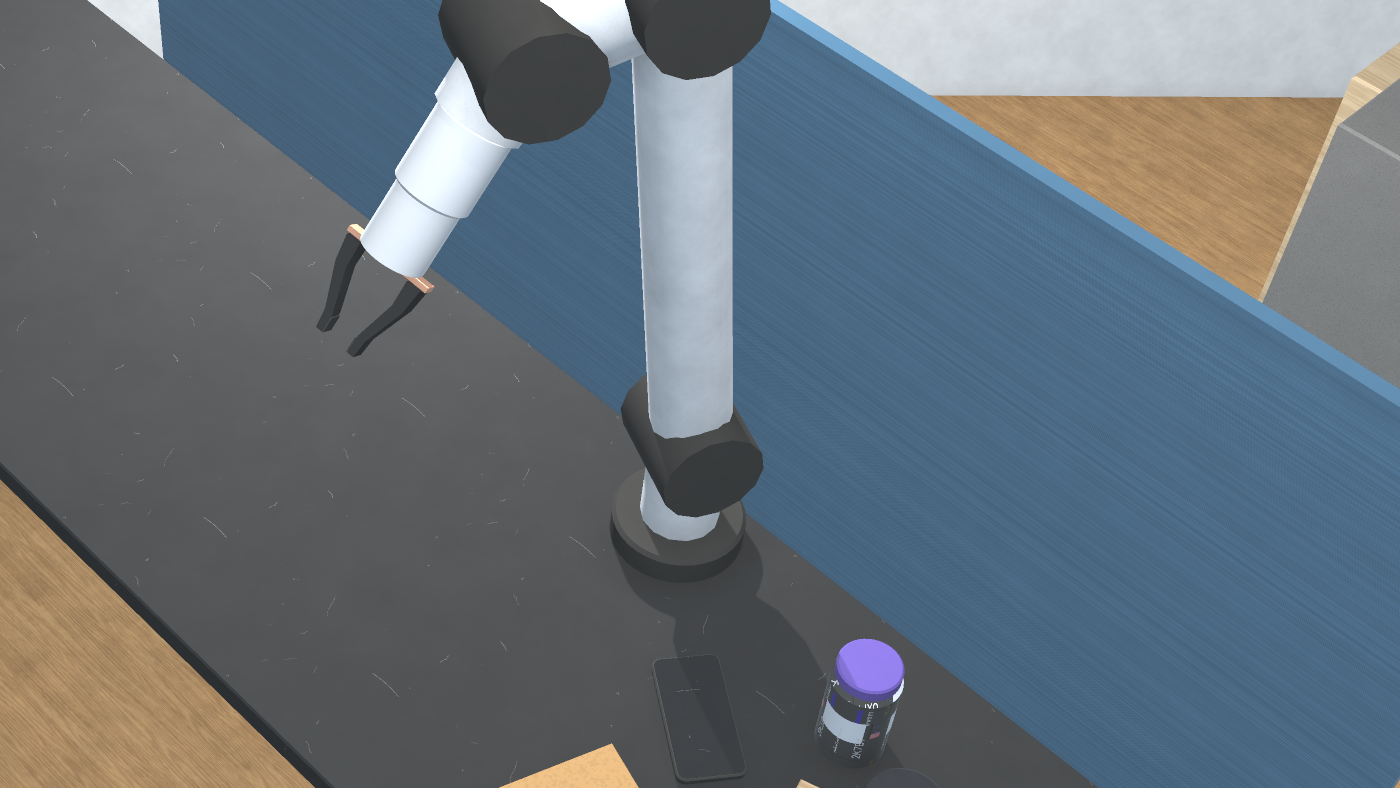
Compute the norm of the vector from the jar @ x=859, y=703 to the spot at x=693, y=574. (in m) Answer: 0.27
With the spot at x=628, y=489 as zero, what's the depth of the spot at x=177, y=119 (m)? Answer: 0.39
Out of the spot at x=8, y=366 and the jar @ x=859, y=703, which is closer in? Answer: jar @ x=859, y=703
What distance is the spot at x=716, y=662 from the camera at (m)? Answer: 1.97
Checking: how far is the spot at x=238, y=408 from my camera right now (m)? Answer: 2.14
